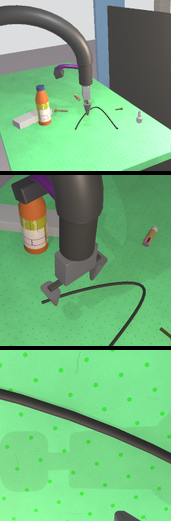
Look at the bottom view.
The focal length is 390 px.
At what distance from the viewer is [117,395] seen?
204 millimetres

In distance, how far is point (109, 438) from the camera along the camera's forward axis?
0.693ft

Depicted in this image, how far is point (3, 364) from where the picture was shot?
0.628 feet

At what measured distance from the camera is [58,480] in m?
0.215

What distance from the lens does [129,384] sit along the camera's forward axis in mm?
203

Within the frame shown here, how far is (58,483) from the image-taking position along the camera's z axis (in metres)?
0.216

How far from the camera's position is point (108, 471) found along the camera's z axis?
21.7 centimetres

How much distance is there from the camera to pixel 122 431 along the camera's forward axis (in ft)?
0.679

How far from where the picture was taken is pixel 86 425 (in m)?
0.202
